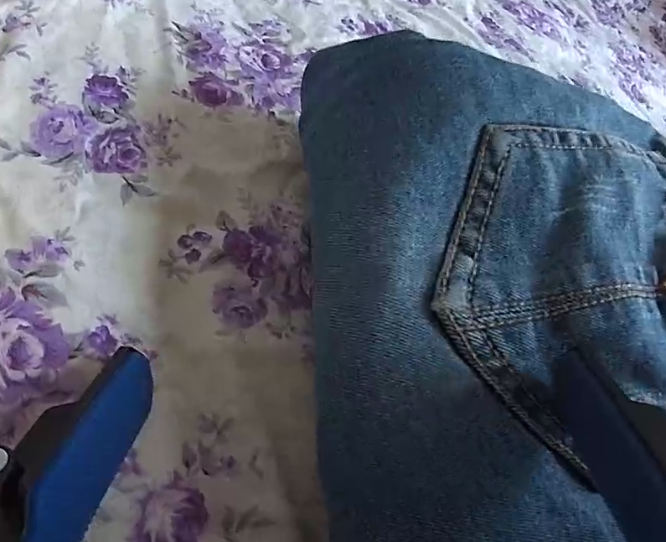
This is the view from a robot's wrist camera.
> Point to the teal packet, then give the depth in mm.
No teal packet in view, so I can't say.
> Answer this for the image: the spot at pixel <259, 338> closer to the camera than the spot at pixel <119, 444>? (Y/N)
N.
> Answer this for the image: the spot at pixel <504, 423> closer to the camera than the spot at pixel <248, 428>? (Y/N)
Y.
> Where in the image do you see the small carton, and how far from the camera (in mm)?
The camera can't see the small carton from here.
